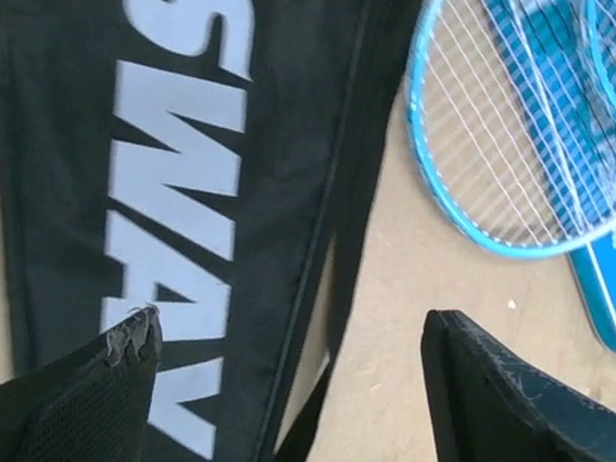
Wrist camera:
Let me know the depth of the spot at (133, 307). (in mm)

262 mm.

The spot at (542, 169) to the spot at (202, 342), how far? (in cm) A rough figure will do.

21 cm.

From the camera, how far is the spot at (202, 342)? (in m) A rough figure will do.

0.28 m.

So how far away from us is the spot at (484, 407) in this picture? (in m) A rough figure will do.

0.10 m.

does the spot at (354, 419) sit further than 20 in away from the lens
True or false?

False.

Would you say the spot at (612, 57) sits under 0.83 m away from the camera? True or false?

True.

